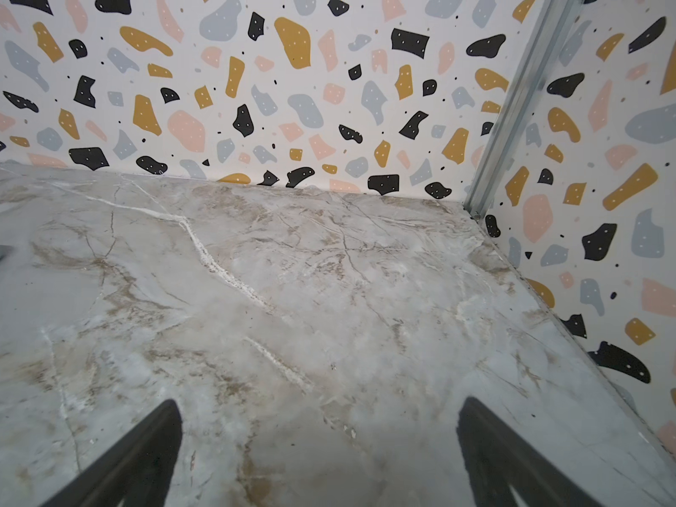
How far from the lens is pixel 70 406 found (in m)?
0.174

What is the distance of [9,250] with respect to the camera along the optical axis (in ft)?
0.884

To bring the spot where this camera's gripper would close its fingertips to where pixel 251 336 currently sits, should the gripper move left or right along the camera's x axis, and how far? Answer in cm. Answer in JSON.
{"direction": "left", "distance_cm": 6.6}

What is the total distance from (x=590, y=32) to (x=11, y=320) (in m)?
0.643

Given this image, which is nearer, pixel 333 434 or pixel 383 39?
pixel 333 434

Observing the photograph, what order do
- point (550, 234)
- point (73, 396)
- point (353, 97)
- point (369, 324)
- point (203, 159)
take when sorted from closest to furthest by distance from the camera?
1. point (73, 396)
2. point (369, 324)
3. point (550, 234)
4. point (353, 97)
5. point (203, 159)

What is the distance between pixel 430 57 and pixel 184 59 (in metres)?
0.350

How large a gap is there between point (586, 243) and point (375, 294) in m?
0.253

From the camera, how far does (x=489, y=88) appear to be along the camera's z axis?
436 millimetres

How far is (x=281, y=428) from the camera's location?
185mm

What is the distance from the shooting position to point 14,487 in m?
0.142

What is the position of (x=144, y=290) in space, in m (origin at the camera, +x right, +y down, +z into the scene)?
(-0.181, 0.032, 0.255)

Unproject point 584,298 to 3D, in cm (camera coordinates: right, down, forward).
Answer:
(27.5, 4.7, 33.5)

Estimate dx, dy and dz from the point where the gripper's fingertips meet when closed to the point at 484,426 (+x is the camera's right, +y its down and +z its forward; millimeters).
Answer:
(48, -4, -12)

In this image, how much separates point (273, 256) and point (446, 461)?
0.229 m

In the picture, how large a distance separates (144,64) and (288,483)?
1.663 ft

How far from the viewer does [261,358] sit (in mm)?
220

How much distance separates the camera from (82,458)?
0.512ft

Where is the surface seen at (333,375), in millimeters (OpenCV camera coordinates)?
(-4, 87, 219)

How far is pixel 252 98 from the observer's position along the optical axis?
421 mm

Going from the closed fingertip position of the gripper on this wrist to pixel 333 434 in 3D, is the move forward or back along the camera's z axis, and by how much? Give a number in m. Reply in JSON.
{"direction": "forward", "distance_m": 0.092}

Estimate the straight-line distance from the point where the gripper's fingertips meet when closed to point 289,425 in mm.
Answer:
111

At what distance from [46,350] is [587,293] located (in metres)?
0.511

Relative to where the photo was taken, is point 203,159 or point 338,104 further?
point 203,159

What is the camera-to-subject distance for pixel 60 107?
1.338 feet

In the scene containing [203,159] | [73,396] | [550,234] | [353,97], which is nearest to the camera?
[73,396]
